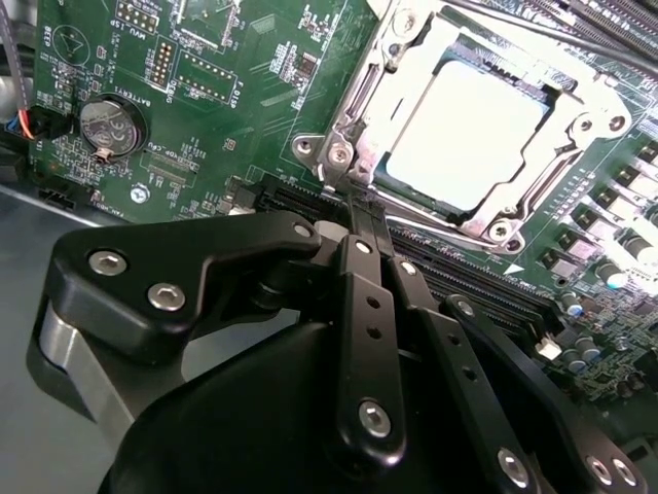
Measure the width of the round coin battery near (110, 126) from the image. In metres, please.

roughly 0.023 metres

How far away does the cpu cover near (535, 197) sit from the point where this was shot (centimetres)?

roughly 15.1 centimetres

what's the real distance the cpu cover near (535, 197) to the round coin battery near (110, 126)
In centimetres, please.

roughly 15.7 centimetres

